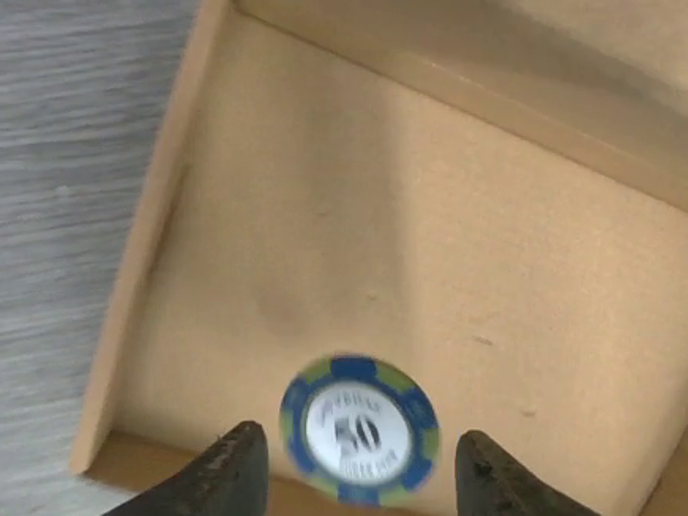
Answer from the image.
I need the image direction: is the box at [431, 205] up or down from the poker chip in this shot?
up
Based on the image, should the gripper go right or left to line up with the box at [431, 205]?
right
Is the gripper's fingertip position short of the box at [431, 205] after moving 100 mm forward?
no
